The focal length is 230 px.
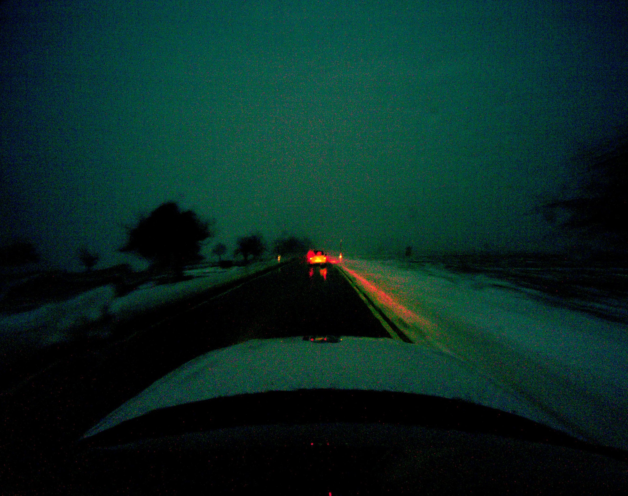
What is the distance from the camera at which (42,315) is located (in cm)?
652

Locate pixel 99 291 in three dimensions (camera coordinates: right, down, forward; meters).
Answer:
(-10.16, 2.08, 10.90)

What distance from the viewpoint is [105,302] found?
321 inches

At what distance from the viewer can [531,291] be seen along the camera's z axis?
24.8 ft

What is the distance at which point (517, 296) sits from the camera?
7038 mm

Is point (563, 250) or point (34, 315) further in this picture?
point (563, 250)

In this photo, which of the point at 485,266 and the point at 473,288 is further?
the point at 485,266

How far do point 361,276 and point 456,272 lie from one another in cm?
654

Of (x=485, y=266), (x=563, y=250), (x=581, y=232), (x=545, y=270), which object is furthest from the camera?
(x=485, y=266)

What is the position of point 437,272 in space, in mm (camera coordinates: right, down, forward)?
(7254, 1557, 14293)

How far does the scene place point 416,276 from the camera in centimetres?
1254

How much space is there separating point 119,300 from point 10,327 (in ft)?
8.16

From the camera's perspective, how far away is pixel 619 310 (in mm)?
5536

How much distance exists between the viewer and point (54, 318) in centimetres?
580

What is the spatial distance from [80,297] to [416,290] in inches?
528

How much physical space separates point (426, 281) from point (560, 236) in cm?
533

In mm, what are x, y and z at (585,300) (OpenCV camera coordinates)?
(7287, 1448, 6406)

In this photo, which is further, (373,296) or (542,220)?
(542,220)

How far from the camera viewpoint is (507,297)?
7026 millimetres

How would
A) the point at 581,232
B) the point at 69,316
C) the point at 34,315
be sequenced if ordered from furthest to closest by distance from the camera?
the point at 581,232
the point at 34,315
the point at 69,316

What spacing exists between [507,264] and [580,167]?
13.3m

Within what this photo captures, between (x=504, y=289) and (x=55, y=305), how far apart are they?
16.2 meters

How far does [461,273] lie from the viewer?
44.1 ft
